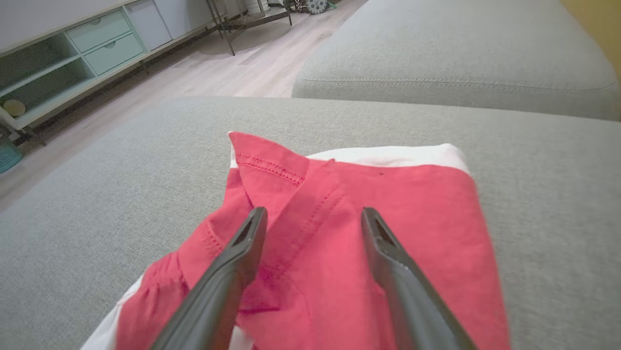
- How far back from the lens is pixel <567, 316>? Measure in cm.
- 11.4 cm
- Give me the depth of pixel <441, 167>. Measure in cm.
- 13.6 cm
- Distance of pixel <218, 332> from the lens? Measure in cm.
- 6.4 cm
